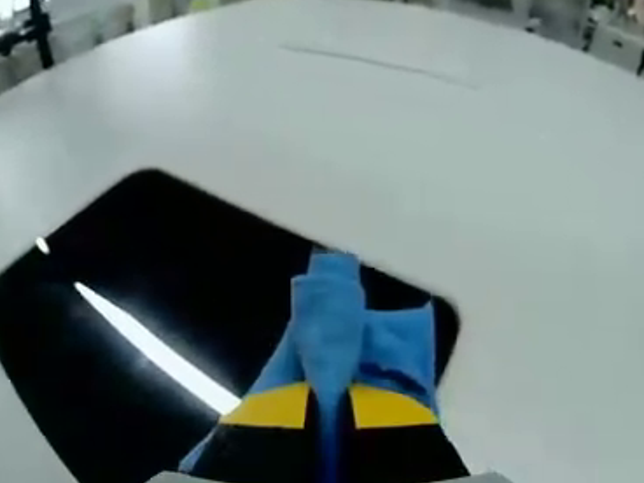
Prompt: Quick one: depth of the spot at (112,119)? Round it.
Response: 32 cm

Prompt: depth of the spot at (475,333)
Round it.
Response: 16 cm

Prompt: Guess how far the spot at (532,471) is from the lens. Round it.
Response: 11 cm

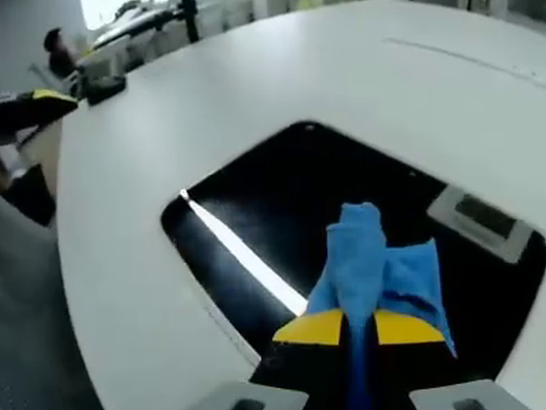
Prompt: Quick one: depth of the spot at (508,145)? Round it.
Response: 19 cm

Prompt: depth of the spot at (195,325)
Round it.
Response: 15 cm

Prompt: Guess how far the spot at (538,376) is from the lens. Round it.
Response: 8 cm

